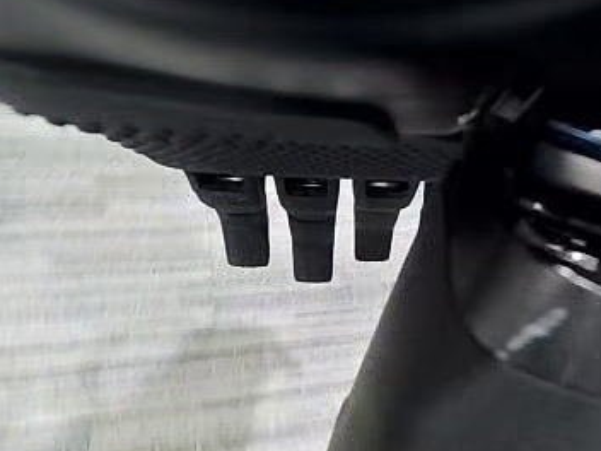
Can you tell if the surface at <468, 272> is closer to the camera than the surface at <144, 224>?
A: Yes B: No
-> A
Depth-wise, which is further back, the surface at <101, 31> or the surface at <4, 205>?
A: the surface at <101, 31> B: the surface at <4, 205>
-> B
Out of the surface at <437, 446> and the surface at <28, 199>, which one is the farther away?
A: the surface at <437, 446> B: the surface at <28, 199>
-> B
what's the real distance the surface at <468, 272> to the surface at <144, 224>
A: 65.6 centimeters B: 101.7 centimeters
-> A
depth of the surface at <584, 374>
A: 9.9 centimeters B: 5.3 centimeters
-> B
Estimate how far the surface at <4, 205> lies from the surface at <101, 31> in the physical scene.
A: 122.6 centimeters B: 70.3 centimeters
-> B
